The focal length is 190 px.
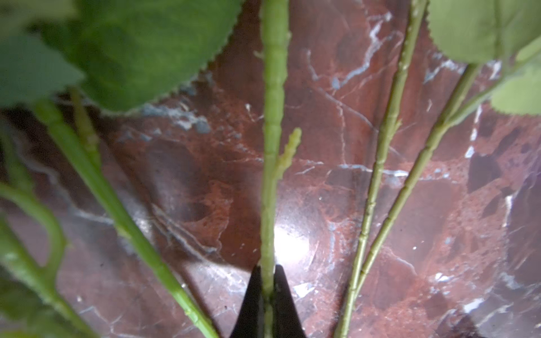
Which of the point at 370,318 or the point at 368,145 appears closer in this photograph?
the point at 368,145

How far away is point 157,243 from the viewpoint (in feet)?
0.270

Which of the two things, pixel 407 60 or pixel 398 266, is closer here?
pixel 407 60

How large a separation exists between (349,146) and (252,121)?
0.047m

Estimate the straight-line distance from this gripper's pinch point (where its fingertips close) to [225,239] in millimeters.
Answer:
28

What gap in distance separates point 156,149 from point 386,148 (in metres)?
0.101

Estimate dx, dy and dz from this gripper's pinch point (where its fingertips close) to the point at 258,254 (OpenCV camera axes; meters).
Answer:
(-0.005, -0.010, 0.002)

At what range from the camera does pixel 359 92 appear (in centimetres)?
8.1

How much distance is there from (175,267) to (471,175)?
0.171 meters

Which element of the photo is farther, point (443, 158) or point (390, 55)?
point (443, 158)

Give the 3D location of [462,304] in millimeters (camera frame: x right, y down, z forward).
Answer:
(165, 109, 161)

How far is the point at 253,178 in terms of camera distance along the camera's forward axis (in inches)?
3.28

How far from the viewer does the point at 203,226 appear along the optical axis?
0.085m

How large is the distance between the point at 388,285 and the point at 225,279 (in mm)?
111

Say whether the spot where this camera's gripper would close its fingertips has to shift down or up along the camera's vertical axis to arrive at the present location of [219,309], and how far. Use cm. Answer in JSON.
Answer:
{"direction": "down", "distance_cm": 2.0}

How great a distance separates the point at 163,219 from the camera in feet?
0.261

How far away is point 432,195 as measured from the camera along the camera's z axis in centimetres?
11.1

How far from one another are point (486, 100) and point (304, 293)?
138mm

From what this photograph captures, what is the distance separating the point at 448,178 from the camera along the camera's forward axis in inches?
4.32

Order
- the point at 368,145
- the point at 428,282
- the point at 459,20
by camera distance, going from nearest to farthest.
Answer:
the point at 459,20
the point at 368,145
the point at 428,282

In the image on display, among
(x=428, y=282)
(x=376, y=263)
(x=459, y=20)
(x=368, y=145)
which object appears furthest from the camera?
(x=428, y=282)

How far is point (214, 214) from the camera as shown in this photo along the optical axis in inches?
3.32

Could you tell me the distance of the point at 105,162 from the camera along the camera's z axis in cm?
6.8

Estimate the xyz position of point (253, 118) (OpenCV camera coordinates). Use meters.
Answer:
(-0.007, -0.018, 0.075)

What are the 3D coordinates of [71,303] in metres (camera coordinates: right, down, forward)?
(-0.085, 0.054, 0.081)

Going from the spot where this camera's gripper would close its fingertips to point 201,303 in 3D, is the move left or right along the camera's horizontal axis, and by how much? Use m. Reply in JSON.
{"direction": "left", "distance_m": 0.034}
